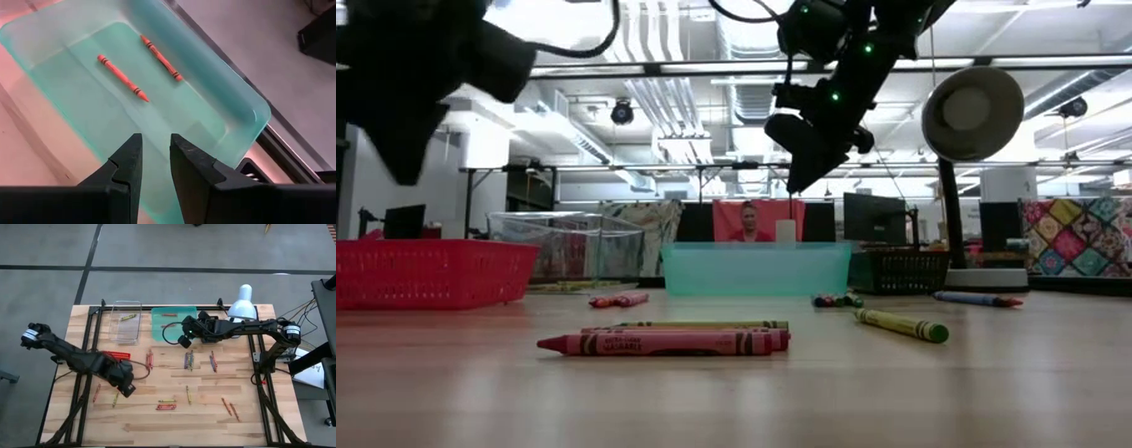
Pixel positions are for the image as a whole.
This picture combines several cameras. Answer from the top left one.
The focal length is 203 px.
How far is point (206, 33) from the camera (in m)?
1.611
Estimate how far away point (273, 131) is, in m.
0.285
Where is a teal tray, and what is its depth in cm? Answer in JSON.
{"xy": [223, 112], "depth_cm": 29.2}
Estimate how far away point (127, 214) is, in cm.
5.1
